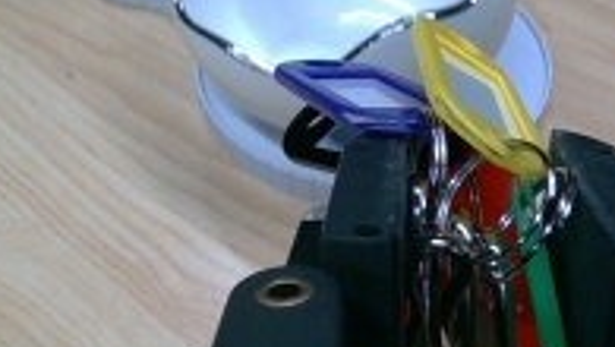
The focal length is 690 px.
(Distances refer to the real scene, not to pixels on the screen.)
How far is it from point 275,222 over to point 159,89? No need to be exact. -> 10 centimeters
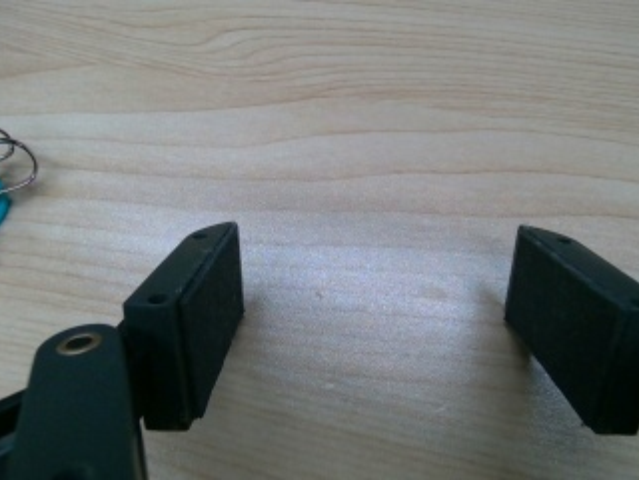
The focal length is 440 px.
How far is it from point 280,421 over to point 258,119? No need to be exact. -> 9 centimeters
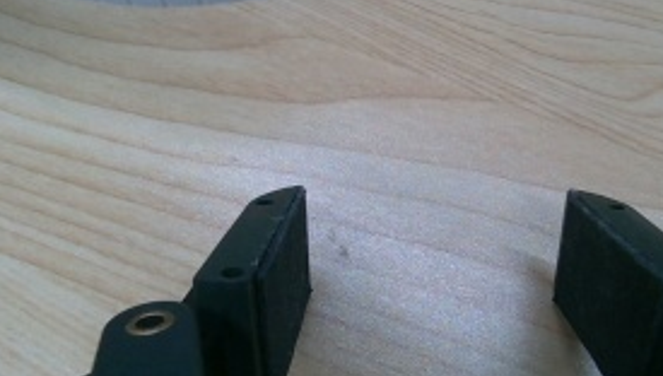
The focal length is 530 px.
How far is it from point 319,109 over to point 358,290? No need to be exact. -> 5 centimeters
